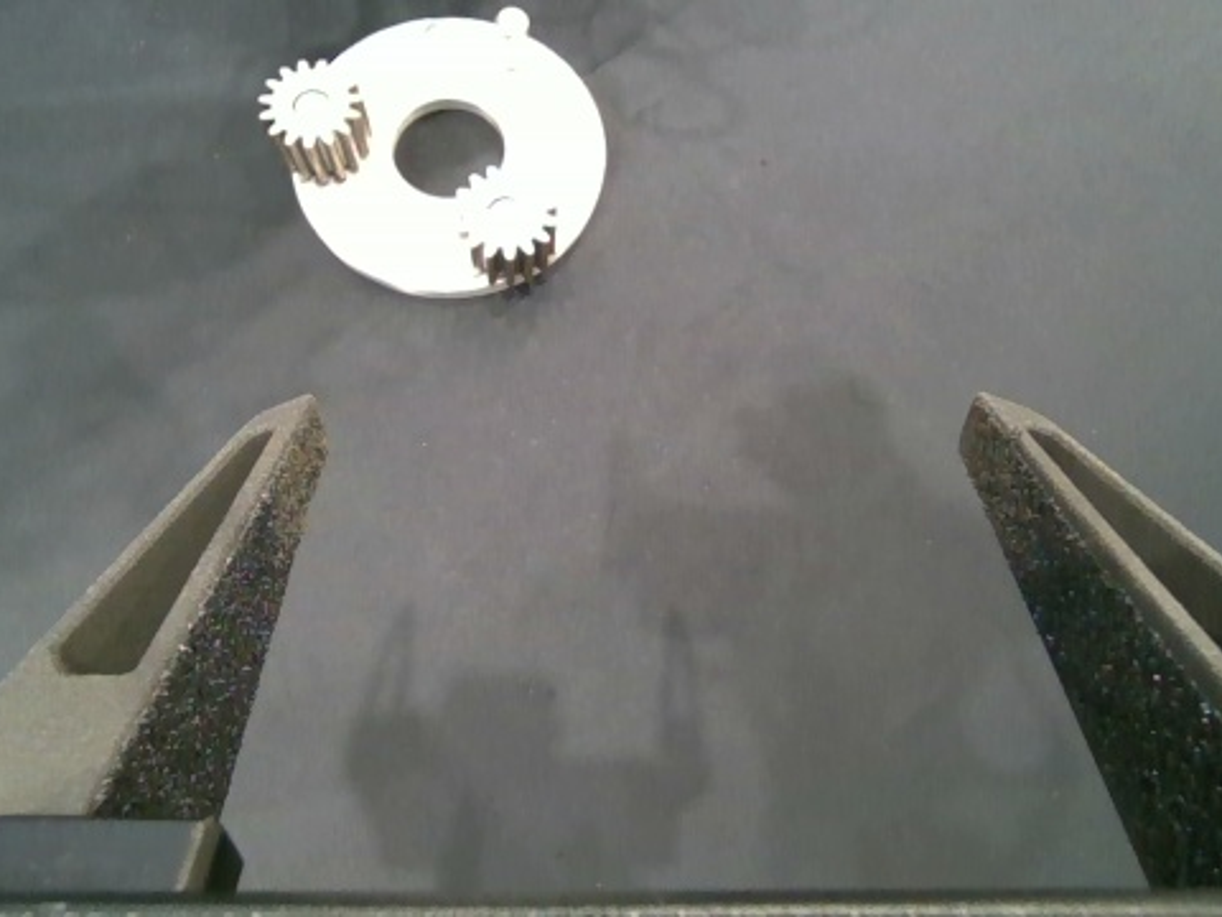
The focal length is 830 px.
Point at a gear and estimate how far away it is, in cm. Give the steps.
Location: (314, 113)
Endpoints: (278, 144), (360, 98)
Size in pixels = √((360 − 278)² + (144 − 98)²) = 94 px
Actual size ≈ 3.9 cm
Depth = focal length × actual size ÷ size in pixels = 830 × 3.9 ÷ 94 = 34.4 cm
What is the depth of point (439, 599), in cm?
32.5
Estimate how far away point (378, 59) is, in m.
0.367
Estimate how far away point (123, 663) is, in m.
0.083
